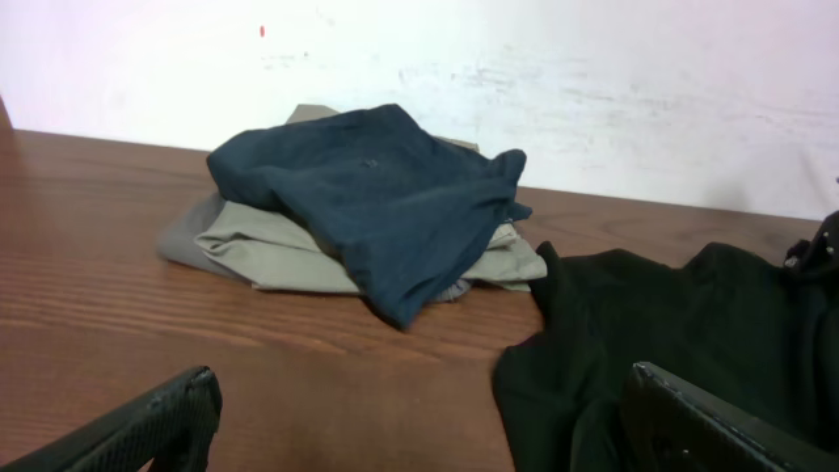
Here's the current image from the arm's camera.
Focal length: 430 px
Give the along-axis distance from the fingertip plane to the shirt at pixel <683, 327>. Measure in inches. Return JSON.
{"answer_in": 9.2}
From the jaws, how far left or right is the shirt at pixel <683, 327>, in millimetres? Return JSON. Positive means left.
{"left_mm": -234}
